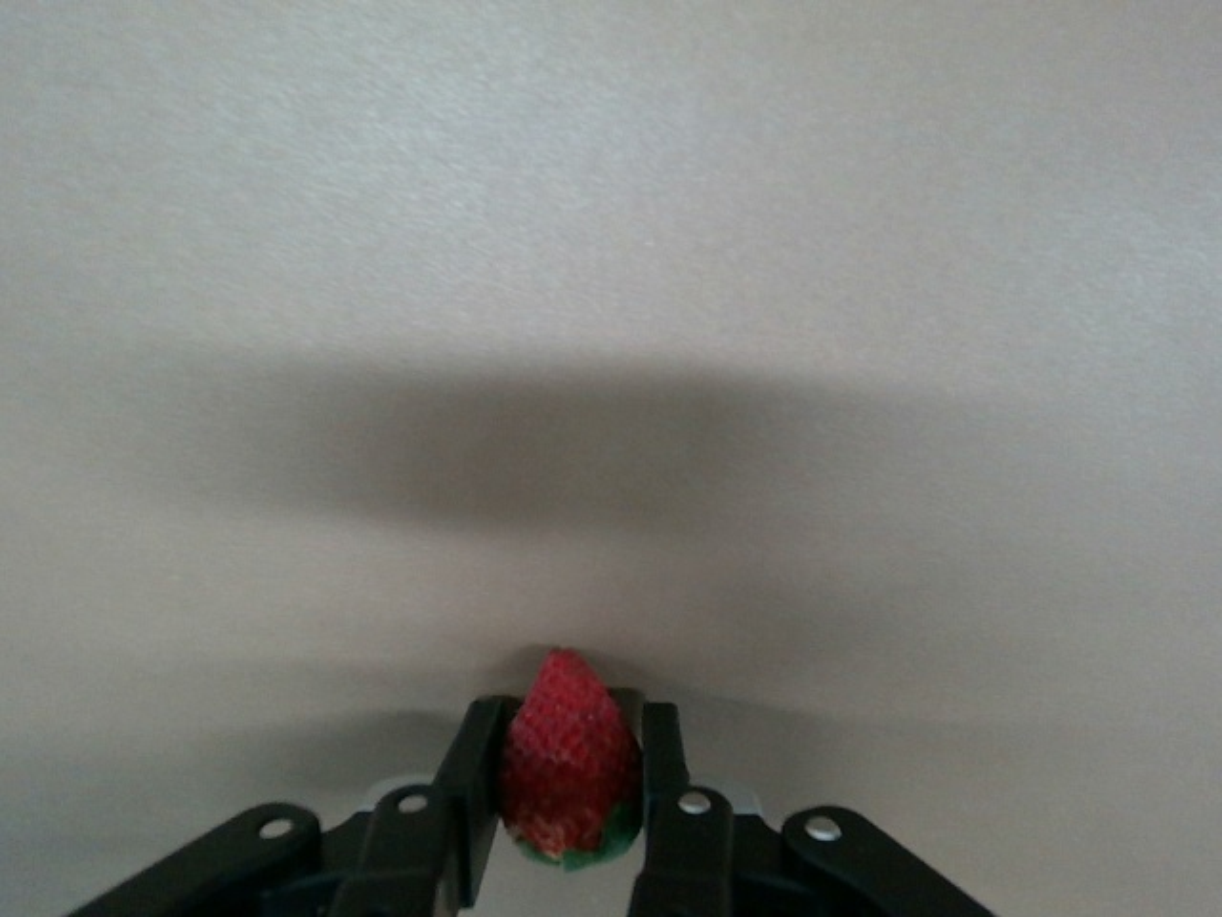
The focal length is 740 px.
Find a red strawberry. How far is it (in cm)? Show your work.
Pixel: (569, 755)
Edges: (569, 650), (569, 868)
Span in the image = 868 - 650 = 218 px
True span ≈ 3.8 cm
Depth = focal length · true span / span in the image = 740 · 3.8 / 218 = 12.9 cm
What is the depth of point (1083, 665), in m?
0.164
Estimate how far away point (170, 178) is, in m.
0.125
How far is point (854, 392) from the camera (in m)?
0.144
